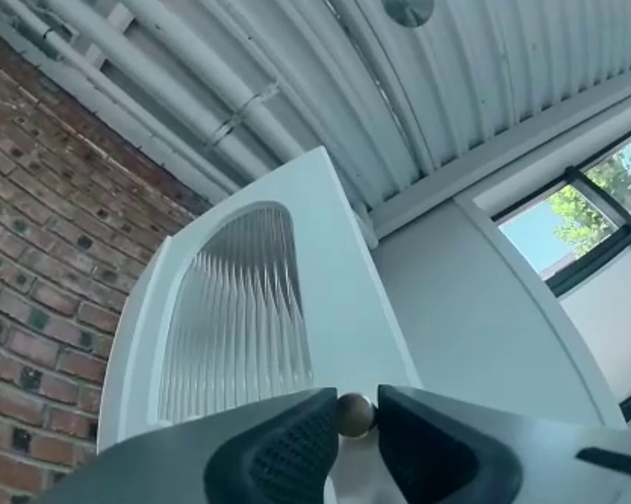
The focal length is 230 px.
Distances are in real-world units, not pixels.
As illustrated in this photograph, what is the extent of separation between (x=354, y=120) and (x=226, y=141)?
0.768m

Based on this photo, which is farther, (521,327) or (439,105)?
(439,105)

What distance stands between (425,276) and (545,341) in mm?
765

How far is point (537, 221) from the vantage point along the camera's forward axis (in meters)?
1.238

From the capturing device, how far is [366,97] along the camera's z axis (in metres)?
1.185

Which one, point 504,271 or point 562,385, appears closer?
point 562,385

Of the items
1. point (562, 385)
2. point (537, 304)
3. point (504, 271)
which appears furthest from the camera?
point (504, 271)

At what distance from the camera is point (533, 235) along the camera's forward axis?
1228mm

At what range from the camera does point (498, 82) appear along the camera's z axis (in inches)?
40.93

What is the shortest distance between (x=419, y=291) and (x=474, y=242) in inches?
18.15

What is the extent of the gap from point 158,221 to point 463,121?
1.810m

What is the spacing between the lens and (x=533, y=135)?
108.7 centimetres

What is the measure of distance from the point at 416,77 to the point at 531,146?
0.958 metres

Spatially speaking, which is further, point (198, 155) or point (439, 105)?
point (439, 105)

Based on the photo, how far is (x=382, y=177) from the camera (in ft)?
5.164

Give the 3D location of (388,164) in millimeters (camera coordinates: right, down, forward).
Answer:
(485, -620, 1495)

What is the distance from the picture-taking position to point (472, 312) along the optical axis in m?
1.002

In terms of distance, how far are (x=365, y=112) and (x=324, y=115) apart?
243mm

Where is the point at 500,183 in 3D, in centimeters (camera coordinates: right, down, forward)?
(123.1, -50.6, 123.5)

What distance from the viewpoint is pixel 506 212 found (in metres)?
1.380

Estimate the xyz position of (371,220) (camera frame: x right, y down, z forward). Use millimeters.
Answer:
(418, -247, 1695)

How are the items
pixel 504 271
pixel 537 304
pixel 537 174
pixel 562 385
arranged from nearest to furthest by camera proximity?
pixel 562 385, pixel 537 304, pixel 504 271, pixel 537 174

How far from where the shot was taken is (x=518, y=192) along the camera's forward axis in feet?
4.221
